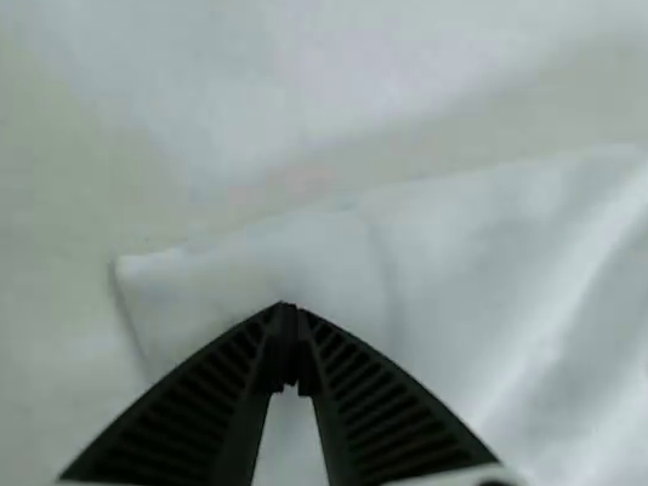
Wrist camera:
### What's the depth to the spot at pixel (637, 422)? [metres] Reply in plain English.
The spot at pixel (637, 422) lies at roughly 0.158 metres from the camera.

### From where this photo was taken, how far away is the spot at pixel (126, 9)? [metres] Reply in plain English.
The depth of the spot at pixel (126, 9) is 0.134 metres.

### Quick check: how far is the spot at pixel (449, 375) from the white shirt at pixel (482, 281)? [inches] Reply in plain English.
The distance separating the spot at pixel (449, 375) and the white shirt at pixel (482, 281) is roughly 1.1 inches.

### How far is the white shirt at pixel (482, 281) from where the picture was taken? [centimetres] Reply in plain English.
Looking through the camera, the white shirt at pixel (482, 281) is about 14.6 centimetres away.

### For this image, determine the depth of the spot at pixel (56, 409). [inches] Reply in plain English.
The z-distance from the camera to the spot at pixel (56, 409) is 6.3 inches.

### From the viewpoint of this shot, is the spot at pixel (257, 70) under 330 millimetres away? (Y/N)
Y.

